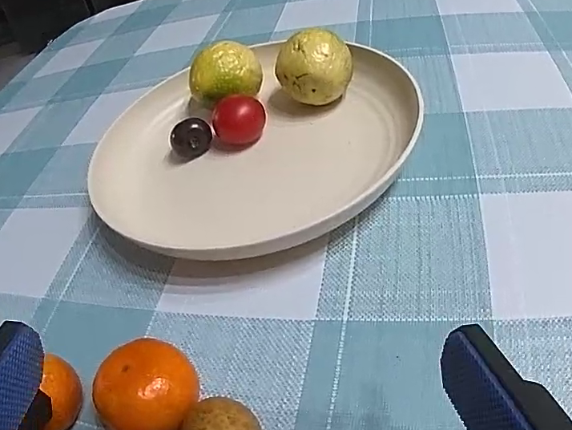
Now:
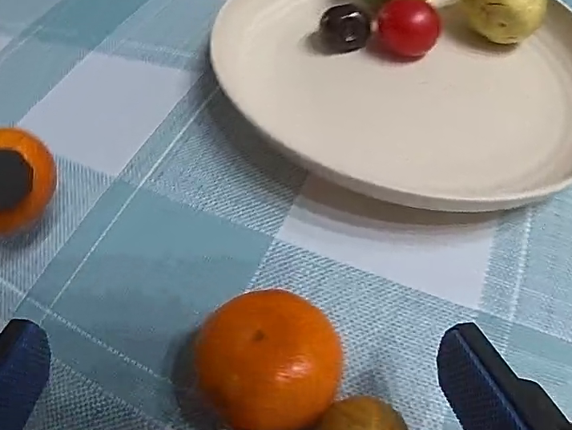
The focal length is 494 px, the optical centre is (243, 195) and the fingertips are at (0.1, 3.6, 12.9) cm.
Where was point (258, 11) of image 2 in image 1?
[126, 145]
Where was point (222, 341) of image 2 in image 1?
[105, 379]
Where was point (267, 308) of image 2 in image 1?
[132, 351]
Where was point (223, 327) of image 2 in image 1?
[104, 370]
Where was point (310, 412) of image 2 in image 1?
[174, 415]
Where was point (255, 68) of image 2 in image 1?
[128, 191]
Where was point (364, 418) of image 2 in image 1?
[209, 408]
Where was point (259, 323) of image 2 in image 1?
[126, 360]
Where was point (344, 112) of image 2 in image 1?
[197, 204]
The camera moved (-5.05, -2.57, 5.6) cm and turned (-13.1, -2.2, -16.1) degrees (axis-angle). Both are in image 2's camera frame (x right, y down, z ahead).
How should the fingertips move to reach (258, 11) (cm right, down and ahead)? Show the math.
Match in image 1: (126, 145)
Lens distortion: small
Without the rotation = (126, 145) rotated by (13.1, 2.2, 16.1) degrees = (175, -2)
Shift in x = 175 - 258 = -83 px
Pixels from centre = 175 - 243 = -68 px
Depth = (focal length · move right - pixels from centre · move ahead) / shift = (494 · (-5.05) - (-68) · 5.6) / (-83) = (-2494.7 - (-380.8)) / (-83) = -2113.9 / (-83) = 25.5 cm
Right of the camera ≈ 0.8 cm
Down from the camera ≈ -9.9 cm
Offset = (right, down, depth) - fingertips = (0.8, -9.9, 25.5) - (0.1, 3.6, 12.9) = (0.7, -13.5, 12.6) cm
Between the fingers? no
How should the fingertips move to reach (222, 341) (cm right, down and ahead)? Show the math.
Match in image 1: (105, 379)
Lens distortion: large, but it mostly cancels out here
Without the rotation = (105, 379) rotated by (13.1, 2.2, 16.1) degrees = (103, 219)
Shift in y = 219 - 341 = -122 px
Pixels from centre = 219 - 195 = 24 px
Depth = (focal length · move down - pixels from centre · move ahead) / shift = (494 · (-2.57) - 24 · 5.6) / (-122) = (-1269.58 - 134.4) / (-122) = -1403.98 / (-122) = 11.5 cm
Right of the camera = (x - centre x) · depth / focal length = (222 - 243) · 11.5 / 494 = -0.5 cm
Down from the camera = (y - centre y) · depth / focal length = (341 - 195) · 11.5 / 494 = 3.4 cm
Offset = (right, down, depth) - fingertips = (-0.5, 3.4, 11.5) - (0.1, 3.6, 12.9) = (-0.6, -0.2, -1.4) cm
Between the fingers? yes
